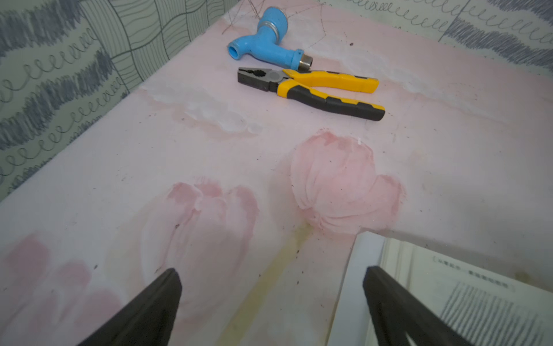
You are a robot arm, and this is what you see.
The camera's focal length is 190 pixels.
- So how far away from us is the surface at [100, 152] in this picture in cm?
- 18.5 centimetres
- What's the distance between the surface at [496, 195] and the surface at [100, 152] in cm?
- 39.5 centimetres
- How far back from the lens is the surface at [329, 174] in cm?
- 19.3 centimetres
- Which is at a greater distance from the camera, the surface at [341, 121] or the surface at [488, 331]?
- The surface at [341, 121]
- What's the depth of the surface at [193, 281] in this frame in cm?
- 14.0 centimetres
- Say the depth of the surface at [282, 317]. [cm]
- 13.4 centimetres
